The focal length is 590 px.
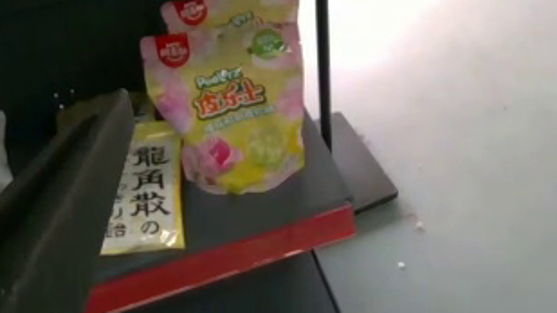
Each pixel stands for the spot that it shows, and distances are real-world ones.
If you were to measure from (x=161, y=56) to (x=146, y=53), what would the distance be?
0.016 meters

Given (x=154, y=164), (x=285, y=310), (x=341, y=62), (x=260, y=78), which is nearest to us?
(x=260, y=78)

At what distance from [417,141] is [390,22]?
482 mm

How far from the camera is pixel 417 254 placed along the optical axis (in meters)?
1.266

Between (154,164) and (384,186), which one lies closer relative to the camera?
(154,164)

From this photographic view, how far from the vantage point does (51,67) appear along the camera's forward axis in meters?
0.808

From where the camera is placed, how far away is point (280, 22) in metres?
0.703

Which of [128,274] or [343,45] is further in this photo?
[343,45]

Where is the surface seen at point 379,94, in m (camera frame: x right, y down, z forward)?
(0.276, -0.166, 1.582)

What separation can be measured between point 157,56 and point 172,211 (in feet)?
0.587

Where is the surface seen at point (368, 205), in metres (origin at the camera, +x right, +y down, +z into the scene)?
(0.205, 0.110, 1.323)

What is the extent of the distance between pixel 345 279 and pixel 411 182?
30.3 cm

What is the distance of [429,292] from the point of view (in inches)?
47.64

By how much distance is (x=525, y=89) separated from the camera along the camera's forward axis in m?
1.582

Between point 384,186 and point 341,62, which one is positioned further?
point 341,62

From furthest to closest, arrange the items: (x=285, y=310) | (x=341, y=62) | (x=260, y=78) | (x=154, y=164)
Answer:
(x=341, y=62) → (x=285, y=310) → (x=154, y=164) → (x=260, y=78)

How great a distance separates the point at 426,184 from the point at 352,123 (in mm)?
252

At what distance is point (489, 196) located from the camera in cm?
135.5

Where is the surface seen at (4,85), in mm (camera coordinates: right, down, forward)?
(-358, -94, 805)

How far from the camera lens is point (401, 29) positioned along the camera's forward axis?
5.773 feet

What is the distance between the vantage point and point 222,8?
67.9 cm

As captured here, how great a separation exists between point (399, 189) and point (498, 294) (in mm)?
315

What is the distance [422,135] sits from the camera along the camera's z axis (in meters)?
1.480
